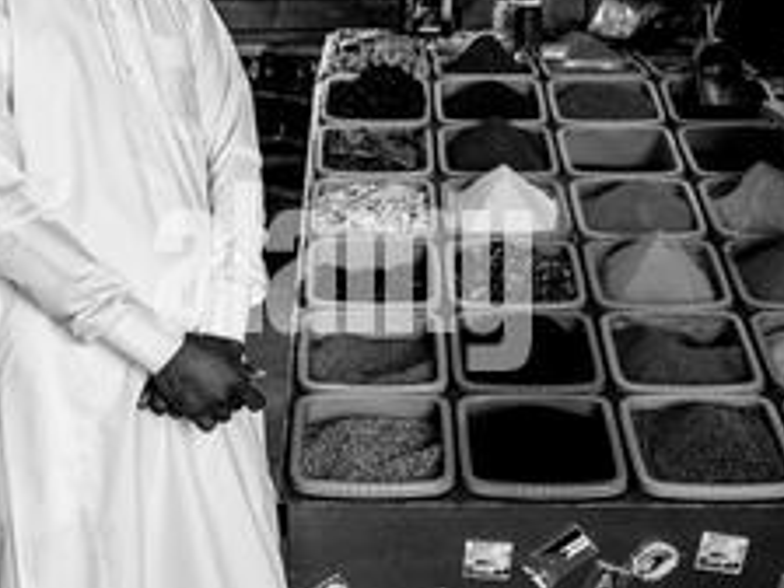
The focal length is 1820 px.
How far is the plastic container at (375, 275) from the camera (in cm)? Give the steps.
Edges: (302, 272), (433, 271)
Physical size ≈ 25.6 cm
Size in the image = √((433 − 302)² + (272 − 271)²) = 131 px
Depth = focal length × physical size / size in the image = 1820 × 25.6 / 131 = 355.7 cm
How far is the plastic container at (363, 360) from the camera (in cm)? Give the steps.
Edges: (296, 356), (447, 356)
Physical size ≈ 28.2 cm
Size in the image = 447 − 296 = 151 px
Depth = focal length × physical size / size in the image = 1820 × 28.2 / 151 = 339.9 cm
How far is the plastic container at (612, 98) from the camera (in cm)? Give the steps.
Edges: (550, 99), (658, 97)
Physical size ≈ 24.7 cm
Size in the image = √((658 − 550)² + (99 − 97)²) = 108 px
Depth = focal length × physical size / size in the image = 1820 × 24.7 / 108 = 416.2 cm
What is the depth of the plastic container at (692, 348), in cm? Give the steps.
Edges: (604, 353), (756, 353)
Physical size ≈ 27.4 cm
Size in the image = 756 − 604 = 152 px
Depth = focal length × physical size / size in the image = 1820 × 27.4 / 152 = 328.1 cm
